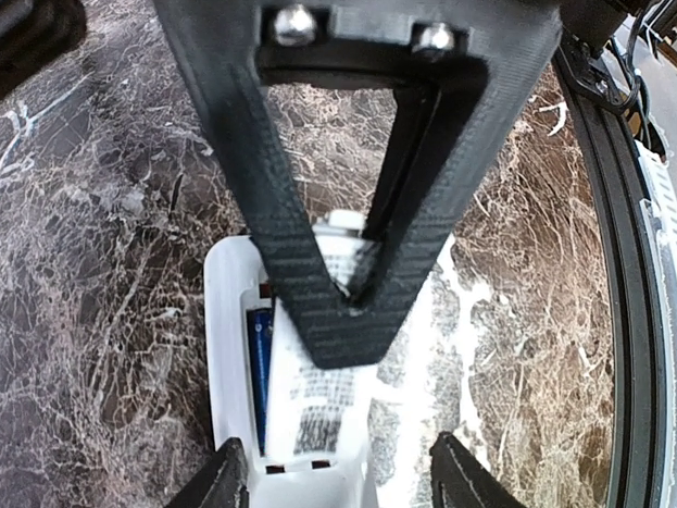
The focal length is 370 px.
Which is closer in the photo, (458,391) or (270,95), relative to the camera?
(458,391)

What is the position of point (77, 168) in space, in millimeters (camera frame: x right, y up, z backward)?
(-119, 39, -138)

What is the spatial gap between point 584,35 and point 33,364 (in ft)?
1.49

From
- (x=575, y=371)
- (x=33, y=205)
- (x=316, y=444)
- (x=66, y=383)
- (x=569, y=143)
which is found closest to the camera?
(x=316, y=444)

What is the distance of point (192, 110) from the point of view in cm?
16.1

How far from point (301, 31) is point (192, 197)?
0.12 metres

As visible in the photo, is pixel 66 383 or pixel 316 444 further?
pixel 66 383

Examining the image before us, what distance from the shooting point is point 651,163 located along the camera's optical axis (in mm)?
233

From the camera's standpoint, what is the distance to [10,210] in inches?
4.86

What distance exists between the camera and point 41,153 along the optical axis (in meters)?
0.14

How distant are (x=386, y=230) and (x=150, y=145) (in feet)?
0.42

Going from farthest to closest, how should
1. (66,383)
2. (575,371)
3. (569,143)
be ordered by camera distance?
(569,143) > (575,371) > (66,383)

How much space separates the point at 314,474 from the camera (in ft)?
0.33

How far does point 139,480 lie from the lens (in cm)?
10.0

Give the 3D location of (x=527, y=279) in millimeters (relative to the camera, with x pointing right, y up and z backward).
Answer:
(90, -12, -163)

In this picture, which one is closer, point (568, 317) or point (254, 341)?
point (254, 341)

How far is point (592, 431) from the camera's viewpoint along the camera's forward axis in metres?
0.14

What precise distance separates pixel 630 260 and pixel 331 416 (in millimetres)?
217

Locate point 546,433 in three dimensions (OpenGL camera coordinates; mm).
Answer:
(93, -79, -135)

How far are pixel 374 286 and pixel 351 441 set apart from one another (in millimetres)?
40

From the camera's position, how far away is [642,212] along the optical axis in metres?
0.21

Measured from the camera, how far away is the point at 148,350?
118 mm

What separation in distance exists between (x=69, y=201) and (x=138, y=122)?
5.0cm
